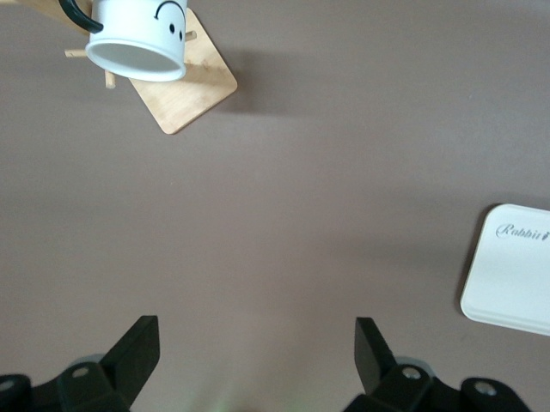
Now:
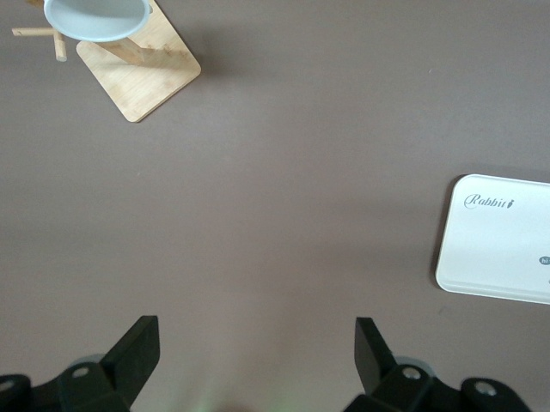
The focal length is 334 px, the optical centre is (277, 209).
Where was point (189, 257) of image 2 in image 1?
[215, 267]
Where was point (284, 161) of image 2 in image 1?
[314, 180]
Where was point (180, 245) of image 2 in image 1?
[208, 255]
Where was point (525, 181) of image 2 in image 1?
out of view
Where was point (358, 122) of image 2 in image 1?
[392, 145]
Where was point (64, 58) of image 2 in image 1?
[112, 86]
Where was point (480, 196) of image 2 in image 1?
[514, 227]
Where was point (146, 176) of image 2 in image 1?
[179, 186]
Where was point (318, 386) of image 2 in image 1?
[333, 400]
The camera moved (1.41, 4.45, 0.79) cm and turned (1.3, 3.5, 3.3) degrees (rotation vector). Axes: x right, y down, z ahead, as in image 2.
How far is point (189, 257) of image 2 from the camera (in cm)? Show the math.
Same point in image 1: (215, 267)
Lens distortion: small
Without the rotation = (215, 267) rotated by (-1.3, -3.5, -3.3) degrees = (197, 280)
Disparity in y = 280 − 257 = 23 px
Pixels from centre = 280 − 209 = 71 px
Depth = (focal length × move down − pixels from centre × move ahead) ÷ disparity = (334 × 4.45 − 71 × 0.79) ÷ 23 = (1486.3 − 56.09) ÷ 23 = 1430.21 ÷ 23 = 62.2 cm
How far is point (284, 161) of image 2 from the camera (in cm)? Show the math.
Same point in image 1: (314, 180)
Lens distortion: small
Without the rotation = (314, 180) rotated by (-1.3, -3.5, -3.3) degrees = (292, 186)
Disparity in y = 186 − 161 = 25 px
Pixels from centre = 186 − 209 = -23 px
Depth = (focal length × move down − pixels from centre × move ahead) ÷ disparity = (334 × 4.45 − (-23) × 0.79) ÷ 25 = (1486.3 − (-18.17)) ÷ 25 = 1504.47 ÷ 25 = 60.2 cm
